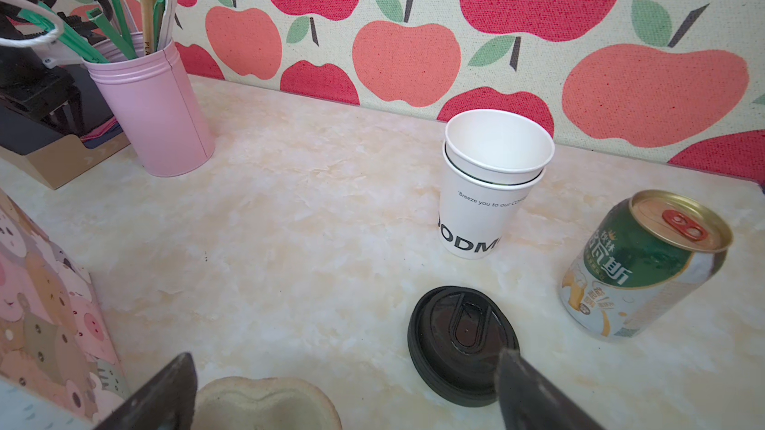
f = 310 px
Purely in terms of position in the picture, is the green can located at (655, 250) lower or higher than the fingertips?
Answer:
higher
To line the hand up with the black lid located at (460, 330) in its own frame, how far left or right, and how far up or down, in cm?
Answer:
right 9.8 cm, down 12.2 cm
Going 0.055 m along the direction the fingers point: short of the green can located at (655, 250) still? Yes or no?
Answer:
yes
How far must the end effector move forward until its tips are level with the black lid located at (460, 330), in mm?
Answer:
around 116 mm
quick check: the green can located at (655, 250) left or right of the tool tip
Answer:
right
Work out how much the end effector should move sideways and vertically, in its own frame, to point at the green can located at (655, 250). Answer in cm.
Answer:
right 21.1 cm, down 3.8 cm
